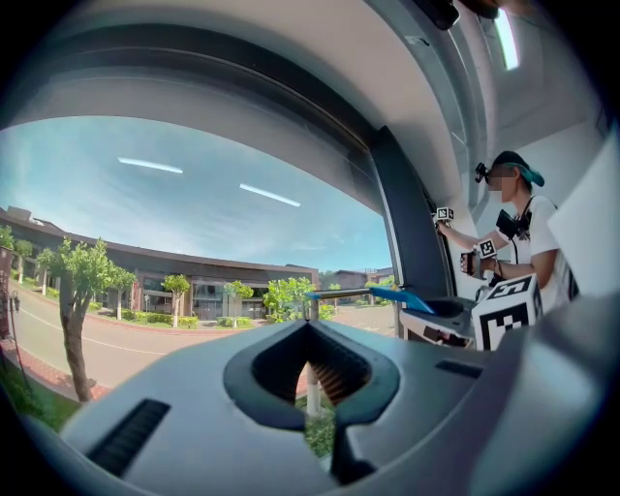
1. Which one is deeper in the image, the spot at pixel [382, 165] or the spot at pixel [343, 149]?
the spot at pixel [343, 149]
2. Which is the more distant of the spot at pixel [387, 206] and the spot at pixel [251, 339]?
the spot at pixel [387, 206]
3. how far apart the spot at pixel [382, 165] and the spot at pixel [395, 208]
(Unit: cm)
20.1 cm
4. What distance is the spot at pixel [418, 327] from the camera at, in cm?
15.6 cm
